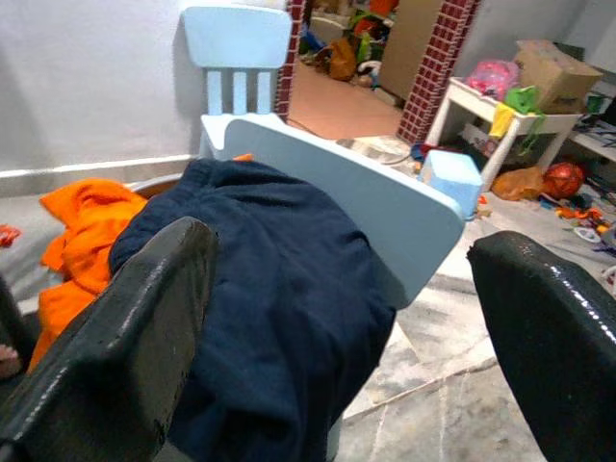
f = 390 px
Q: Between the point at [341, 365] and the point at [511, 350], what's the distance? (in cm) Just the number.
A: 28.0
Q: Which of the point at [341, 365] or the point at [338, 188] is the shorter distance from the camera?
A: point at [341, 365]
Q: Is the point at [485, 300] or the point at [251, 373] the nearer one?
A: point at [485, 300]
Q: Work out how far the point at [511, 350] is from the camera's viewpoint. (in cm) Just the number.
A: 8.4
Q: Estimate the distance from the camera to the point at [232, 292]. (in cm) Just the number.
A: 31.8
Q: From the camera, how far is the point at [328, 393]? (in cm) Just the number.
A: 33.5
